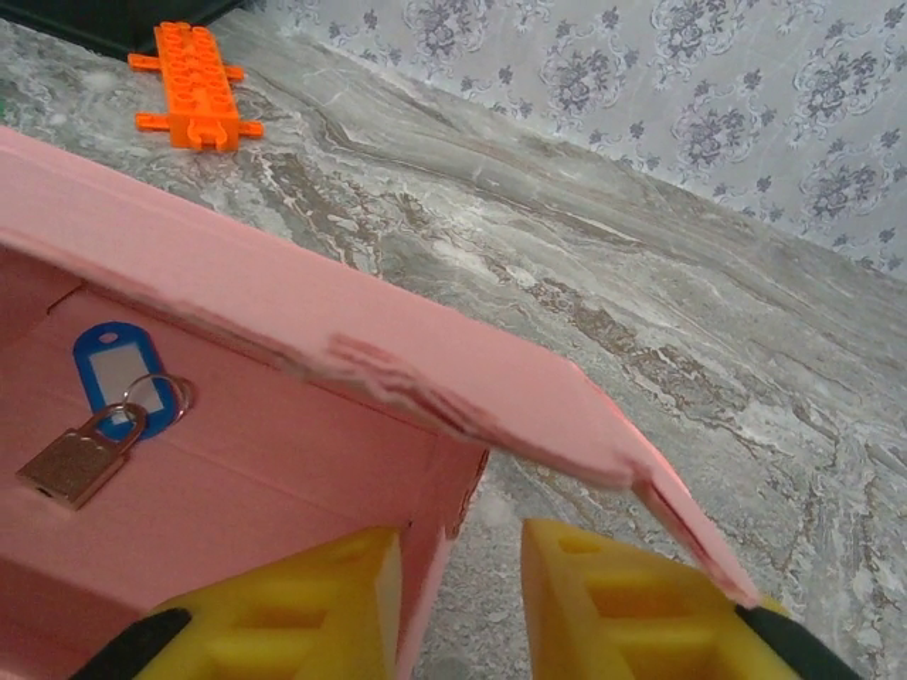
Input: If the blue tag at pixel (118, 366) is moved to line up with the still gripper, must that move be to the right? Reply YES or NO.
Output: YES
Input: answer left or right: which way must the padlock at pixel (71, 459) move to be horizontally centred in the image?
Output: right
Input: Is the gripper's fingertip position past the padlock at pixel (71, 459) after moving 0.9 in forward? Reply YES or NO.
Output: NO
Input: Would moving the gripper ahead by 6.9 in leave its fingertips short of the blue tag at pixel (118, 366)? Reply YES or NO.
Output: NO
